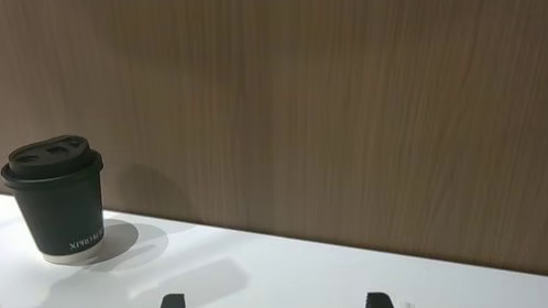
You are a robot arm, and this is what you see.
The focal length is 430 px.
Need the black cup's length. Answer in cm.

11.9 cm.

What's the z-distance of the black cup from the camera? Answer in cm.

The camera is 37.4 cm from the black cup.

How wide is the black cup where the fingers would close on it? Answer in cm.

I'd estimate 7.1 cm.

